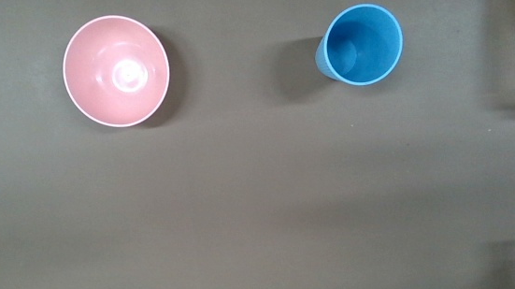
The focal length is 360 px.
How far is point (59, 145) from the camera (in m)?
0.529
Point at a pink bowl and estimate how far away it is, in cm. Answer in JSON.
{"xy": [115, 68], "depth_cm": 49.1}
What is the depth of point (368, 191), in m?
0.524
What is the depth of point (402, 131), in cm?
50.5
